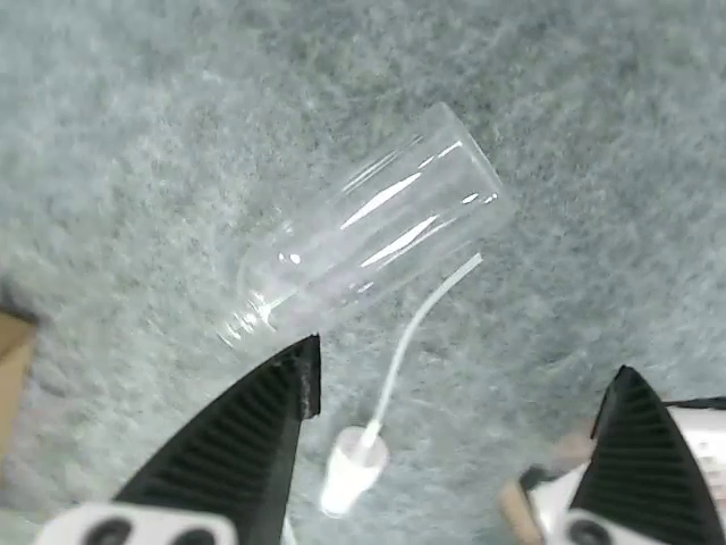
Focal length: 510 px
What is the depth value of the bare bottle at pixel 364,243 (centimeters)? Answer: 20.5 cm.
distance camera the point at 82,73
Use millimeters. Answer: 175 mm.
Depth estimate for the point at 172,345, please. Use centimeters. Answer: 21.8 cm.
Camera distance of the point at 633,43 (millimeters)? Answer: 180 mm.
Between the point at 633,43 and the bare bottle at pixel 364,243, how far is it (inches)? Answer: 4.7 in.
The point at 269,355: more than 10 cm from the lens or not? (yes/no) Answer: Yes.
